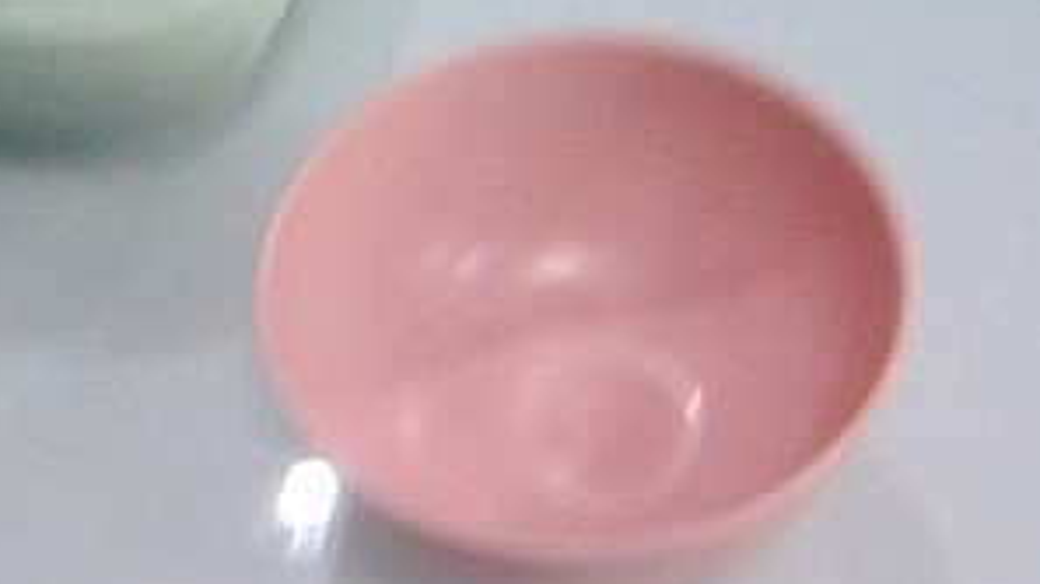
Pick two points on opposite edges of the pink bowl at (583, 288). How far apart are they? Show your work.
Actual span ≈ 13.4 cm
Edge pixels: (257, 298), (905, 298)
Span in the image = 905 - 257 = 648 px
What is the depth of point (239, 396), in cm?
41.1
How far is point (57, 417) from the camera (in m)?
0.407
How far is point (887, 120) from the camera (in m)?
0.459
